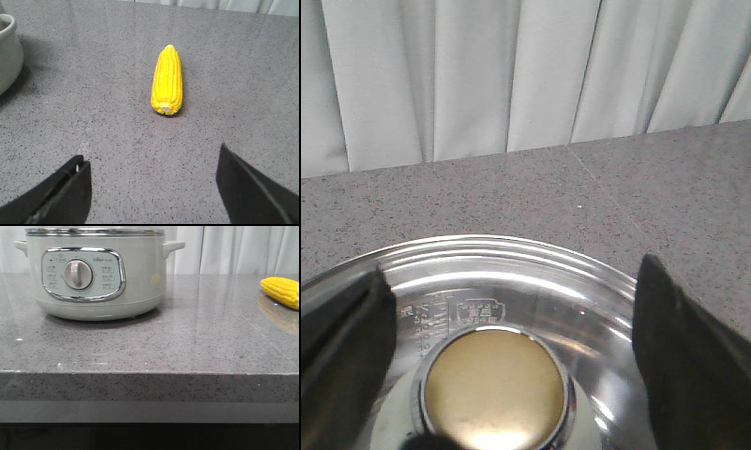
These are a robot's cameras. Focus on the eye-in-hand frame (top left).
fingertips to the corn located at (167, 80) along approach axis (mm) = 269
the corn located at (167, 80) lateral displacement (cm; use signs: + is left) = -2.7
